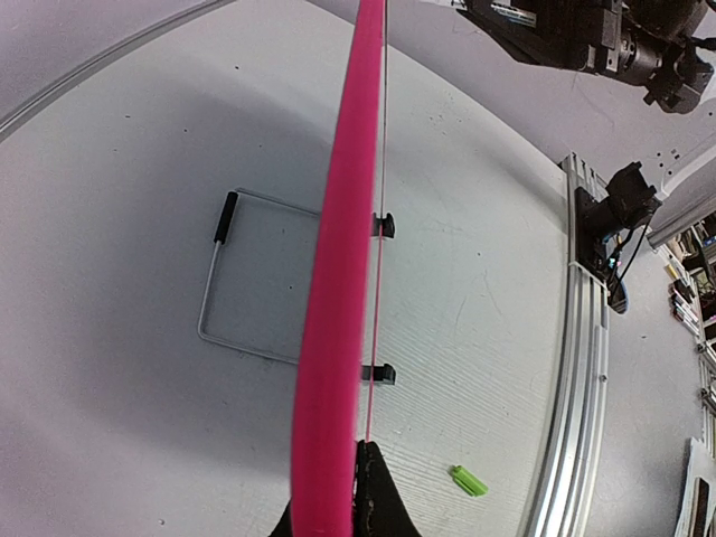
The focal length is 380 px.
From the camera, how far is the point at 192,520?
21.9 cm

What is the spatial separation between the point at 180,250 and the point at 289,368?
14.0 centimetres

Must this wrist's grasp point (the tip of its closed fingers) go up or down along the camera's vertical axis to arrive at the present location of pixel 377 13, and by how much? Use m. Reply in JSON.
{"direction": "up", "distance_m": 0.111}

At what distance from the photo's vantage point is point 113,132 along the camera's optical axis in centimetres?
34.0

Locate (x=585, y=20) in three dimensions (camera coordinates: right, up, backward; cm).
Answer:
(16.0, 16.2, -18.6)

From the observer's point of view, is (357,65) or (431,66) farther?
(431,66)

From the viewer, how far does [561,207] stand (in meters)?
0.60

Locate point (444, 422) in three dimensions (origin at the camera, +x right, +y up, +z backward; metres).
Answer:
(0.092, -0.152, -0.332)

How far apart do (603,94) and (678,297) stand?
1.609ft

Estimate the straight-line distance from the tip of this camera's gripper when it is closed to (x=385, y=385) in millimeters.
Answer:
243

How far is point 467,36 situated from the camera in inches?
23.60

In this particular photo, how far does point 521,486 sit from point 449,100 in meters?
0.60

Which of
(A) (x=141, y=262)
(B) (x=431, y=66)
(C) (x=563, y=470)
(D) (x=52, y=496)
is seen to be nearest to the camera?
(D) (x=52, y=496)

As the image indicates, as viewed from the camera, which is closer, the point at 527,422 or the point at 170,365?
the point at 170,365

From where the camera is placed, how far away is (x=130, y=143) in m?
0.34

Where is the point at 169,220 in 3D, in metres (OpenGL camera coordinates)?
(-0.164, 0.037, -0.323)

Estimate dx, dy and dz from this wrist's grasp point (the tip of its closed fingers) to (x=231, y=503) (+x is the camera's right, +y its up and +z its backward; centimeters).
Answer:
(-8.8, -12.9, -14.2)

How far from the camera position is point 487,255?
460 millimetres

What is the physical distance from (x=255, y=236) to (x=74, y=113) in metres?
0.27

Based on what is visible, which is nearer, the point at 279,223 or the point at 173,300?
the point at 173,300

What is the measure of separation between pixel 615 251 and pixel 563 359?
0.27 metres

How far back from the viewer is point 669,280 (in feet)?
2.25

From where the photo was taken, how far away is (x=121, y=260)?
0.29 meters

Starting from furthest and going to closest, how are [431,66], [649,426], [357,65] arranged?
[431,66] > [649,426] > [357,65]

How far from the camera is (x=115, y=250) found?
0.29 meters

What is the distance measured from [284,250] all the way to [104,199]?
0.18 m

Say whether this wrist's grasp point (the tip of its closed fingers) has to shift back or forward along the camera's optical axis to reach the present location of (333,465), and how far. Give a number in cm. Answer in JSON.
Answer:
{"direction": "back", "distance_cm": 4.9}
